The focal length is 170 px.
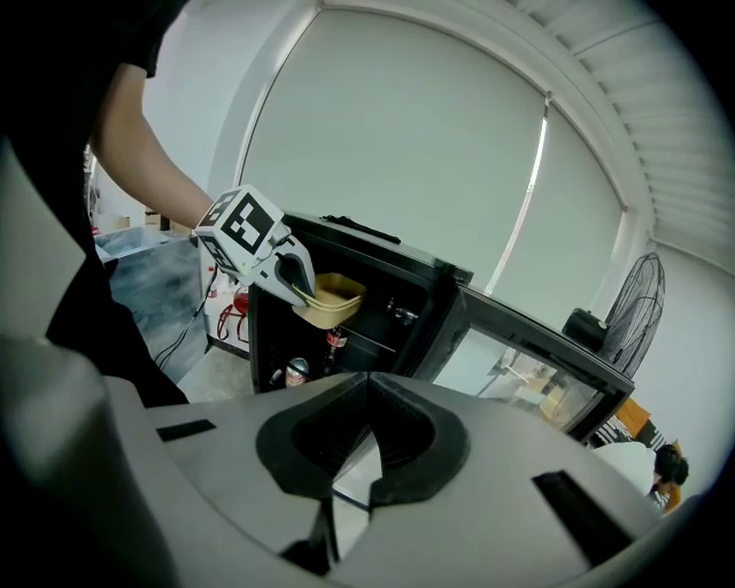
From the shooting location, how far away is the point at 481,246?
0.971 metres

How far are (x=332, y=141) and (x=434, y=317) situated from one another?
1050 millimetres

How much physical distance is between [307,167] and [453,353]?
1.081 metres

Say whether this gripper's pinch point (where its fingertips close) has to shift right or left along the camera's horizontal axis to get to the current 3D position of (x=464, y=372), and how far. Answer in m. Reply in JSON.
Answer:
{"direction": "right", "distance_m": 0.142}

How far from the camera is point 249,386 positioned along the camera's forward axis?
2.963 ft

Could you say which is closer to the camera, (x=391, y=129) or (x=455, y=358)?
(x=455, y=358)

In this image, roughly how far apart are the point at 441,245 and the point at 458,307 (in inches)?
36.41

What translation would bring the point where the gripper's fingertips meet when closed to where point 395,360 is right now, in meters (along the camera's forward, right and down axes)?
(0.187, 0.056, 0.072)

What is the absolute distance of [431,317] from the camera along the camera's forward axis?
0.761 ft

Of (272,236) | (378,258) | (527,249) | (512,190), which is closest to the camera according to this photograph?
(272,236)

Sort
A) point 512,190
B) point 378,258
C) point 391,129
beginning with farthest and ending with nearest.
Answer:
point 512,190
point 391,129
point 378,258

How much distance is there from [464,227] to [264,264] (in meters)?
1.072

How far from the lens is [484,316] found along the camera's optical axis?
164mm

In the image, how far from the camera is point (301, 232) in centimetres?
27.3

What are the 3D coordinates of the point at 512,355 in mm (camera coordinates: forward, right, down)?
(179, 188, 85)

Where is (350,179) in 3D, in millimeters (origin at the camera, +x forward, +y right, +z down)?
(851, -92, -599)

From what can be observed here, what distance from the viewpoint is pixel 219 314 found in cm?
91.3

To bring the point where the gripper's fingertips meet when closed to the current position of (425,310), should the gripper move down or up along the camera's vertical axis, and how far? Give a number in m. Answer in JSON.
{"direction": "up", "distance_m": 0.023}

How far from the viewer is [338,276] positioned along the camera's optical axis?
423 millimetres

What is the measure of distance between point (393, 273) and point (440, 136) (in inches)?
41.00

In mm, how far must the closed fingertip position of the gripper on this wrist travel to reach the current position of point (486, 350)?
182

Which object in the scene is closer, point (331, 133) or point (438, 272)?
point (438, 272)

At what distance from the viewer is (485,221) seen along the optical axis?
0.912 metres

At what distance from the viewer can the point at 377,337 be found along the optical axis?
13.64 inches

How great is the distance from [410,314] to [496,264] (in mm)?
1087

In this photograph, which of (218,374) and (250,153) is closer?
(250,153)

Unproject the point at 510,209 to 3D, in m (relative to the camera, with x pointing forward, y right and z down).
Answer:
(0.873, 0.918, -0.517)
